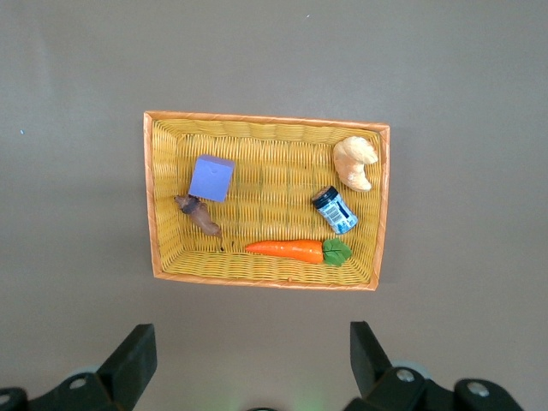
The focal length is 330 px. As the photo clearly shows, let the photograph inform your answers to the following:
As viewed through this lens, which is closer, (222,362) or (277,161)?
(277,161)

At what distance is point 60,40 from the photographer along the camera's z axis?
0.565 m

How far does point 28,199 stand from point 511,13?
90.8 cm

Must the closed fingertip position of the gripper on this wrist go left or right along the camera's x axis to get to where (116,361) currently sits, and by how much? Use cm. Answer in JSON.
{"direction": "left", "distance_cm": 4.6}

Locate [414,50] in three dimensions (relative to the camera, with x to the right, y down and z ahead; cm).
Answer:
(23.6, -26.5, 55.9)

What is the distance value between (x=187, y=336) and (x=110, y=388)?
23.14 inches

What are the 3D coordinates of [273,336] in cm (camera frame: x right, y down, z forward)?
(-0.5, 25.6, 65.0)

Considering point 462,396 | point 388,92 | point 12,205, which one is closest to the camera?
point 462,396

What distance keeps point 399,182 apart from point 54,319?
0.716m

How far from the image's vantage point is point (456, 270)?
62.5 cm

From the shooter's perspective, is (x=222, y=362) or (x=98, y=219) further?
(x=222, y=362)

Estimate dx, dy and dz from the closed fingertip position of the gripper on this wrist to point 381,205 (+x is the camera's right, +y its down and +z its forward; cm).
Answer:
(18.6, -6.3, 38.7)

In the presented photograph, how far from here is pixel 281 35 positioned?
1.830ft

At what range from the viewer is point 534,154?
0.586m

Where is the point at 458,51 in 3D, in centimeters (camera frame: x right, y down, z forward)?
(31.1, -26.4, 55.8)

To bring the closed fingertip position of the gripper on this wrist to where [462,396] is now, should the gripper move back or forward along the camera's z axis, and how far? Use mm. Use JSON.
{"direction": "back", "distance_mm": 70}

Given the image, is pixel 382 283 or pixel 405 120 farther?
pixel 382 283

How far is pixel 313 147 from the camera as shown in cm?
58.3

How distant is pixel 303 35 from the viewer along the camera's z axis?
55.7 cm

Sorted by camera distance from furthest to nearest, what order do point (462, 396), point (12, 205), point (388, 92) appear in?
point (12, 205), point (388, 92), point (462, 396)

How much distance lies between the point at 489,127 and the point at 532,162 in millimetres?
103

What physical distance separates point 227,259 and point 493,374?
58.2 centimetres

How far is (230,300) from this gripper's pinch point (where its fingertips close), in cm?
49.6

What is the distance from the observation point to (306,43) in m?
0.559

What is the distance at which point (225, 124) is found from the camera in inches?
20.96

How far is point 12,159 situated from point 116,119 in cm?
20.9

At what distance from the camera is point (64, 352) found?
2.174ft
